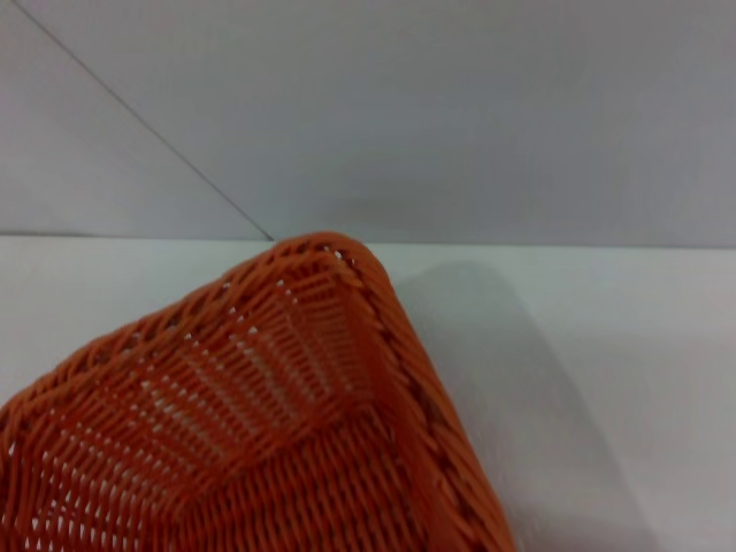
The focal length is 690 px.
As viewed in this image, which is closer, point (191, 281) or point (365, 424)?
point (365, 424)

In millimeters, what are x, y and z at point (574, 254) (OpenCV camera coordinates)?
(90, -10, 318)

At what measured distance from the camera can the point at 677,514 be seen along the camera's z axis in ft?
0.804

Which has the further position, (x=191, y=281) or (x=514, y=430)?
(x=191, y=281)

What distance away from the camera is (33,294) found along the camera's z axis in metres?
0.506

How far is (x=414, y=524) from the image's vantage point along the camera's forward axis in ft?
0.924

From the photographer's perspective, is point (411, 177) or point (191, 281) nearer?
point (411, 177)

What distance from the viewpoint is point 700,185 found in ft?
0.840

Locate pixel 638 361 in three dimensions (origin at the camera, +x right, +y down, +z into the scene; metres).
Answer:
(0.105, 0.034, 0.280)

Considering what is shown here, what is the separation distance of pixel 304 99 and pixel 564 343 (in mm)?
149

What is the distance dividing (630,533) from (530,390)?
0.220 feet

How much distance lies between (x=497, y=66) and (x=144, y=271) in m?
0.307

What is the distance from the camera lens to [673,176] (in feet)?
0.839

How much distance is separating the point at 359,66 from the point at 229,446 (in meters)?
0.186

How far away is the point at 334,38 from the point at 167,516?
0.766 ft

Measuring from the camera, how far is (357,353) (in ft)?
1.011

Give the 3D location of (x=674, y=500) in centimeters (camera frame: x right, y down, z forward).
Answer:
(10.5, 7.9, 24.8)

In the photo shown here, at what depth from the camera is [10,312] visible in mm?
508

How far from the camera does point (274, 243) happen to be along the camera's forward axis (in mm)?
420

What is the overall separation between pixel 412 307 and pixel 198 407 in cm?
11.2

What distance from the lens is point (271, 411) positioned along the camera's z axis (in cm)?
32.4
